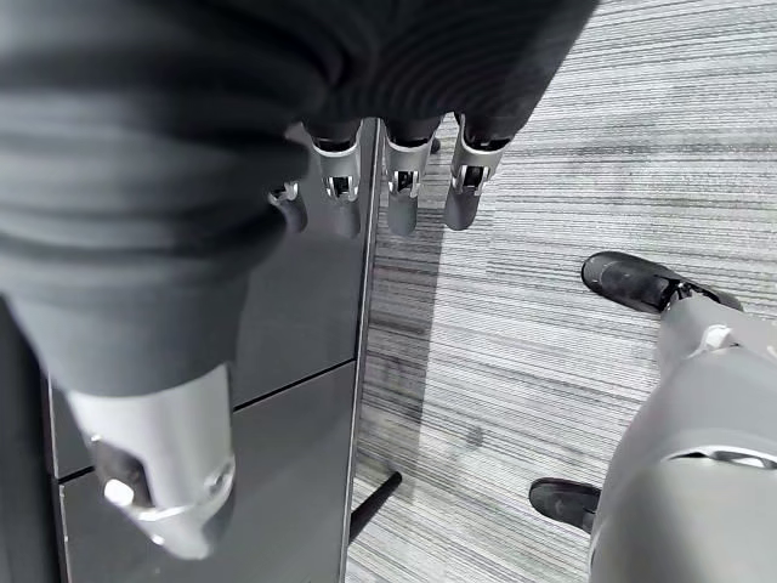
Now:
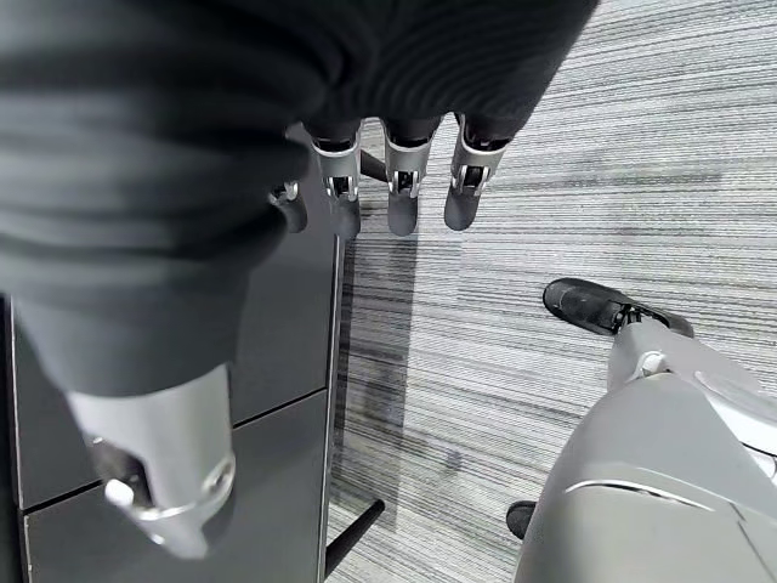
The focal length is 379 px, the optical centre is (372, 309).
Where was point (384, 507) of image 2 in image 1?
[401, 479]
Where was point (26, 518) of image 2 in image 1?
[61, 487]
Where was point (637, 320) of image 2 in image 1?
[688, 296]
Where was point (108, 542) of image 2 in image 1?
hidden
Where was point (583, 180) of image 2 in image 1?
[631, 146]
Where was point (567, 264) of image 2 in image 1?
[610, 236]
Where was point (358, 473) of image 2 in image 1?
[376, 445]
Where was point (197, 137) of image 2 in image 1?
on the gripper
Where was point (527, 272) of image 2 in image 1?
[564, 245]
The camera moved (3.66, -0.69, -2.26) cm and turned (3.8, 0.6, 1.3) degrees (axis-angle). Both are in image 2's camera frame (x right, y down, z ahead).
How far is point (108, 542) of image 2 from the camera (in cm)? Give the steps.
Match in image 1: hidden, so can't triangulate
Depth by eye ≈ 31.8 cm
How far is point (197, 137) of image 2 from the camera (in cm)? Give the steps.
Match in image 1: it moves with the camera, so can't triangulate
Depth by eye ≈ 5.5 cm
